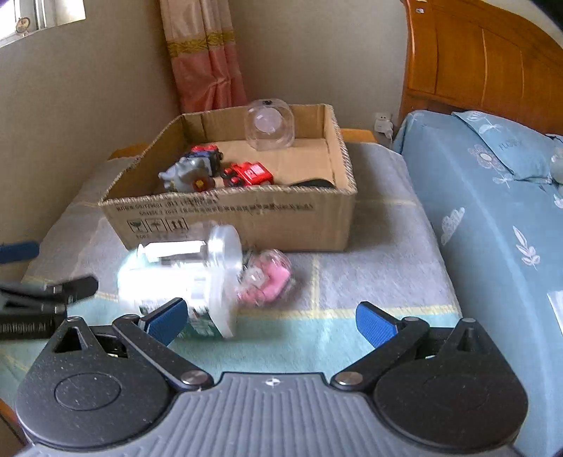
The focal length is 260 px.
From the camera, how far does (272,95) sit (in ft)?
3.362

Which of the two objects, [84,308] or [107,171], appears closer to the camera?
[84,308]

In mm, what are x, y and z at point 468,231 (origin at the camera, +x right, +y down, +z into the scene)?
(476, -23, 501)

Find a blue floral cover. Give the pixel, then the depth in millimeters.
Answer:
(492, 218), 426 millimeters

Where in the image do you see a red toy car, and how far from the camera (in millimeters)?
[252, 174], 288 millimeters

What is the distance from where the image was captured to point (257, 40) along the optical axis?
832 mm

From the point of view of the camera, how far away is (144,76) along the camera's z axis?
0.604m

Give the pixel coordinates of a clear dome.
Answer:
(269, 124)

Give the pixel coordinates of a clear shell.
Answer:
(269, 277)

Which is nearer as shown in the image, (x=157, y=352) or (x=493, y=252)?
(x=157, y=352)

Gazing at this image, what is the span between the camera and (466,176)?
0.526 meters

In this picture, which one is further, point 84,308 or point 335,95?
point 335,95

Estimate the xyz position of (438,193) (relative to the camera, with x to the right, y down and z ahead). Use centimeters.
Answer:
(49.4, -14.1, 65.6)

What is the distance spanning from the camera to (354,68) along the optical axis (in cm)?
89.4

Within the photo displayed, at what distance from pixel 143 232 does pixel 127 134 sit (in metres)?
0.508

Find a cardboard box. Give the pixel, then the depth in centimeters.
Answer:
(246, 225), 23.6 centimeters

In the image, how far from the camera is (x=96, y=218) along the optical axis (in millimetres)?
335

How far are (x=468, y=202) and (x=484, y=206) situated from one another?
5.5 cm

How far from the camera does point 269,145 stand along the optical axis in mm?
384

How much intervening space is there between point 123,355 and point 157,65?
902mm

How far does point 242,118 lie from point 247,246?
25.1cm

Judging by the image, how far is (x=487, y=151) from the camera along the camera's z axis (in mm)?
618
